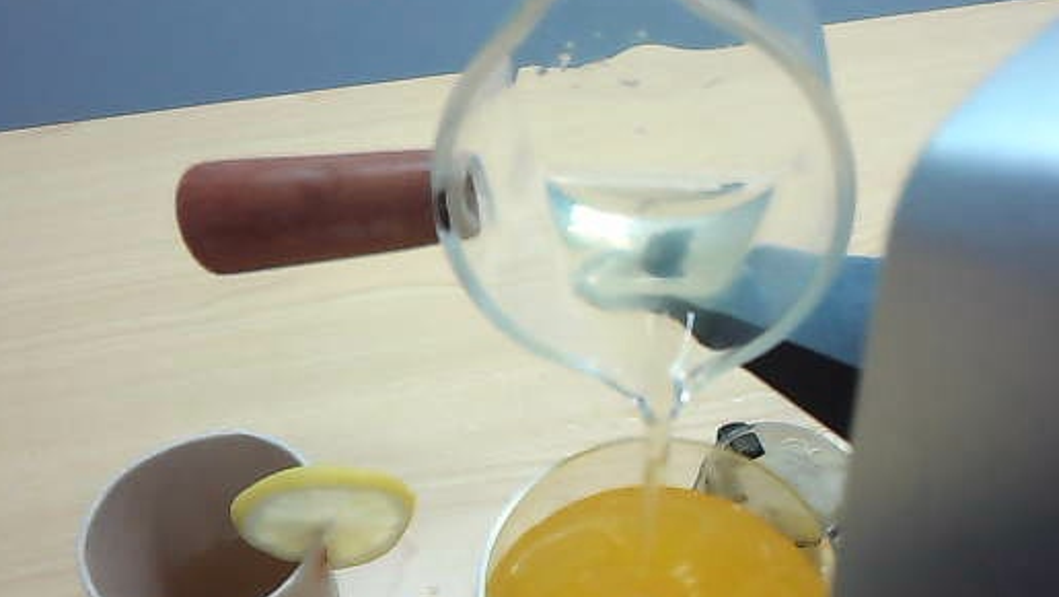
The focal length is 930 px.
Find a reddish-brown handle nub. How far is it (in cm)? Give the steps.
Position in the image: (256, 213)
Edges: (177, 221), (429, 200)
Span in pixels = √((429 - 177)² + (221 - 200)²) = 253 px
True span ≈ 4.1 cm
Depth = focal length × true span / span in pixels = 930 × 4.1 / 253 = 15.1 cm
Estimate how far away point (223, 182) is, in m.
0.153
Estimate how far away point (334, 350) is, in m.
0.477
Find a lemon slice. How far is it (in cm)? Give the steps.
Position in the image: (346, 511)
Edges: (233, 501), (406, 526)
Span in pixels = √((406 - 233)² + (526 - 501)²) = 175 px
True span ≈ 5.2 cm
Depth = focal length × true span / span in pixels = 930 × 5.2 / 175 = 27.6 cm
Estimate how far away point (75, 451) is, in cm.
43.5
